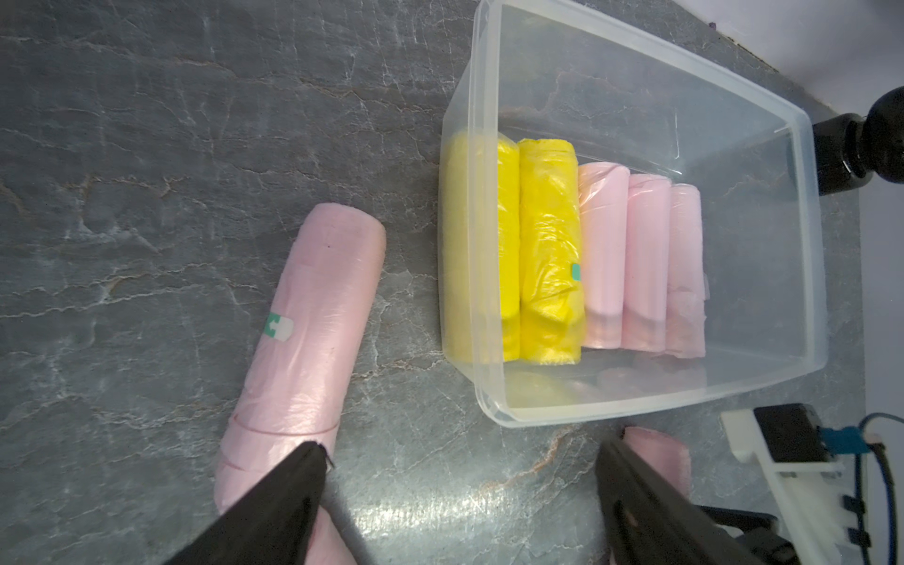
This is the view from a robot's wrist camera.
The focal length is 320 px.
Q1. Would a gripper entering from the left border of the photo reach the pink roll seen at (601,177) sooner than one entering from the right border?
A1. no

Q2. Moving sideways at a steady speed, the pink roll seen at (601,177) would exit the picture slowest by heading which way, left or right?
A2. left

